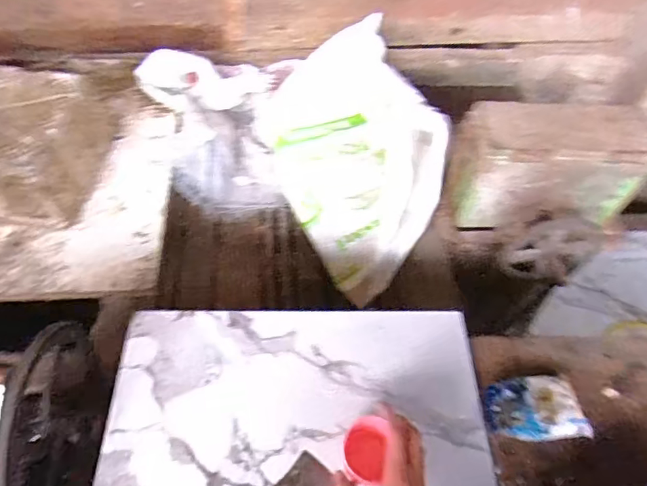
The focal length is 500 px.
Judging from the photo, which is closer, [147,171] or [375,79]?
[147,171]

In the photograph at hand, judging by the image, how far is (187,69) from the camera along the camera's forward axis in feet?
4.41

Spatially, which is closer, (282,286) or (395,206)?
(395,206)

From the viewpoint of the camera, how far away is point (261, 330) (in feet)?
2.41

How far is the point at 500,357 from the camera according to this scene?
73.3cm

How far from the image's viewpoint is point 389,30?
62.20 inches

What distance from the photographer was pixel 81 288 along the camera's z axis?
3.343ft

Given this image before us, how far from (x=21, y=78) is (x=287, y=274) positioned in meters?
0.75

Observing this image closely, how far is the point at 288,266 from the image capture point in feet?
4.23

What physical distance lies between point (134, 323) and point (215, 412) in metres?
0.19

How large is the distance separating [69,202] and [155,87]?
1.266 feet

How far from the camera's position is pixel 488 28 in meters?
1.65

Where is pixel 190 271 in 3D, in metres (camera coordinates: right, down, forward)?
(-0.328, 0.070, 1.229)

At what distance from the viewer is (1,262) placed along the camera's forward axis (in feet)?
3.42

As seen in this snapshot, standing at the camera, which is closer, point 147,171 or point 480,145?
point 480,145

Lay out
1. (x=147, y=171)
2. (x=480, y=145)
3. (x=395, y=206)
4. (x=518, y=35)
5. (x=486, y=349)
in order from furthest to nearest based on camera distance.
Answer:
(x=518, y=35) > (x=147, y=171) > (x=395, y=206) > (x=480, y=145) > (x=486, y=349)

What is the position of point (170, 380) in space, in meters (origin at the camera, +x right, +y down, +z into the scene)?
(-0.213, 0.192, 0.690)

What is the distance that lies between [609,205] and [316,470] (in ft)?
2.74

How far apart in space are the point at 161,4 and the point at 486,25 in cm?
101.4

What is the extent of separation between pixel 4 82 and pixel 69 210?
0.32 m

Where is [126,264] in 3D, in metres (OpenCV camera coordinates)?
(-0.417, 0.046, 1.054)

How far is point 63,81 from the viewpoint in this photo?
3.669 ft

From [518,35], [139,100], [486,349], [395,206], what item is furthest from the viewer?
[518,35]
